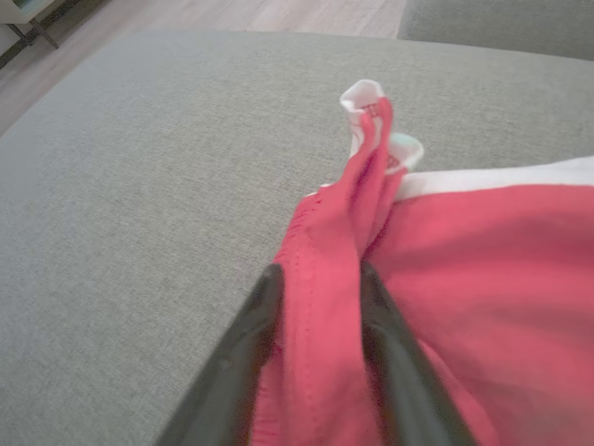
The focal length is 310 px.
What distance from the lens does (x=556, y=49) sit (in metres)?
0.310

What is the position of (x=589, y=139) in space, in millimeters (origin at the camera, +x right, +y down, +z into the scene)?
(144, -42, 142)

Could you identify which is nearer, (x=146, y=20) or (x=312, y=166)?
(x=312, y=166)

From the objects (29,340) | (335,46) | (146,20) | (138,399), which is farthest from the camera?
(146,20)

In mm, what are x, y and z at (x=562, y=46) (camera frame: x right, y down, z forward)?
(277, -185, 305)

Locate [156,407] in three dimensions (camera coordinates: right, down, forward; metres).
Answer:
(-0.068, 0.089, 0.142)

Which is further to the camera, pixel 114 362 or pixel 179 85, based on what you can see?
pixel 179 85

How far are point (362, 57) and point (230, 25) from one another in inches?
48.29

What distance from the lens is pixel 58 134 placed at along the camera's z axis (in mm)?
338

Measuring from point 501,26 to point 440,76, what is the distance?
0.730ft

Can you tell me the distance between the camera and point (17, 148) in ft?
1.180

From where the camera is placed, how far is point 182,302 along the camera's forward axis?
0.166m

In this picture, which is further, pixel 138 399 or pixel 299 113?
pixel 299 113

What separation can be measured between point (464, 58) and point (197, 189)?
19.9cm

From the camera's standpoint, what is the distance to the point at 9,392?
18.4 centimetres

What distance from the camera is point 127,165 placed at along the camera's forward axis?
0.254 m

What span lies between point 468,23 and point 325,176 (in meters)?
0.324

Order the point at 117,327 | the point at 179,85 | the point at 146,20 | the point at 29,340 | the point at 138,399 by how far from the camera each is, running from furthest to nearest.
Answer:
the point at 146,20, the point at 179,85, the point at 29,340, the point at 117,327, the point at 138,399

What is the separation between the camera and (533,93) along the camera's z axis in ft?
0.554

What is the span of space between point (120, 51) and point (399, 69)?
0.372 meters

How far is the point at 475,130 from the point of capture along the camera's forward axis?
16.5cm

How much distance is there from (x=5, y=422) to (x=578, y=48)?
1.865 ft

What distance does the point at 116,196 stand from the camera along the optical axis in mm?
237
